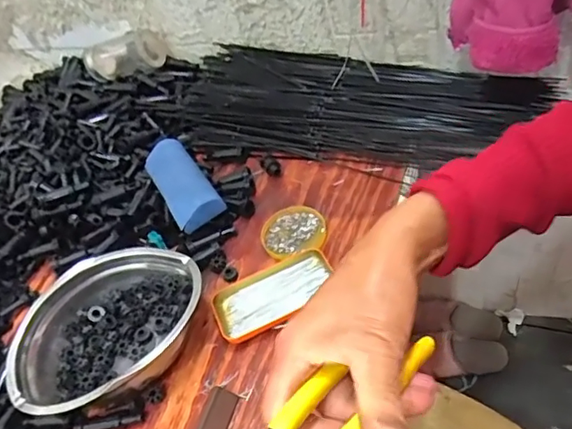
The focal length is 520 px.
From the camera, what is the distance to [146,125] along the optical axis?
0.93 metres

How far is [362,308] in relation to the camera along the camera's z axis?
0.869 feet

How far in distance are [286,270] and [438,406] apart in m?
0.67

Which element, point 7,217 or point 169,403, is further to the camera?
point 7,217

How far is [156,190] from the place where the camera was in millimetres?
782

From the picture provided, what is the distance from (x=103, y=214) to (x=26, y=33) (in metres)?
0.59

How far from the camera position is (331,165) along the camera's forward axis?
2.529 ft

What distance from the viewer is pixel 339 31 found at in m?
0.91

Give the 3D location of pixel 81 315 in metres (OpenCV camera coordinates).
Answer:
(-0.239, 0.124, 0.652)

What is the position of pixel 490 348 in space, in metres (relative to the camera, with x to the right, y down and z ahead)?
(0.549, 0.358, 1.288)

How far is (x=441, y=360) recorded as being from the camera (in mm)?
1261

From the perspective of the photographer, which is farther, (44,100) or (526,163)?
(44,100)

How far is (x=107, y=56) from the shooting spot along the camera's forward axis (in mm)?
1095

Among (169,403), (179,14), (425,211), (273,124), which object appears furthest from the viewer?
(179,14)

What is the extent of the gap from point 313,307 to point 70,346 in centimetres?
46.2

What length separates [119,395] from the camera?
57.1 centimetres

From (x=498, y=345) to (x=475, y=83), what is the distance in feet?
2.60

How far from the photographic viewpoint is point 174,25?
1026 mm

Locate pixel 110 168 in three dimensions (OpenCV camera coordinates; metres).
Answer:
(-0.258, -0.065, 0.843)

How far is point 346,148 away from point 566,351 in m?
0.94

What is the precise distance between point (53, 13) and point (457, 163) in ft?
3.35

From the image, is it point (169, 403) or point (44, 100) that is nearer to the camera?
point (169, 403)

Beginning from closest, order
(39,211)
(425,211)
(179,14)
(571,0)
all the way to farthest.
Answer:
(425,211), (571,0), (39,211), (179,14)
